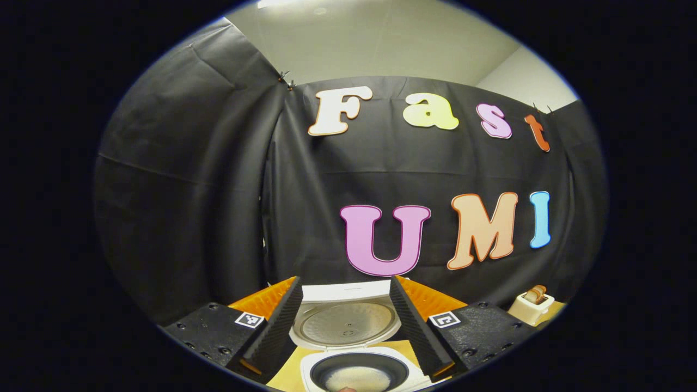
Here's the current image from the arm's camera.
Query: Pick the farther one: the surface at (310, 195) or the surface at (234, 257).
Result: the surface at (310, 195)
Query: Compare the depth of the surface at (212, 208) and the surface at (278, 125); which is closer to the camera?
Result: the surface at (212, 208)
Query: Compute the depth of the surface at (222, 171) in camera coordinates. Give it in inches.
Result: ~16.5 inches
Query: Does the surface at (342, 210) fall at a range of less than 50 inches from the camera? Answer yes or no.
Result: yes
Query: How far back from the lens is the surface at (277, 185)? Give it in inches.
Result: ~23.9 inches
